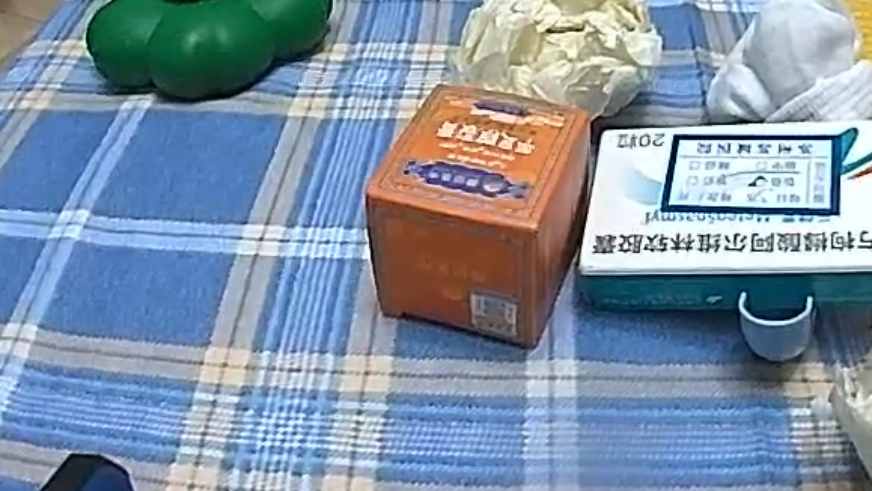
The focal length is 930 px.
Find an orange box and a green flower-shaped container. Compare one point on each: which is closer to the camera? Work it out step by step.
Orange box: pixel (481, 189), depth: about 22.2 cm
Green flower-shaped container: pixel (213, 45), depth: about 31.1 cm
Comparison: 22.2 < 31.1
Closer to the camera: orange box
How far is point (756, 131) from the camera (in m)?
0.253
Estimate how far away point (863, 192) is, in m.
0.231
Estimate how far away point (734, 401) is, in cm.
22.9
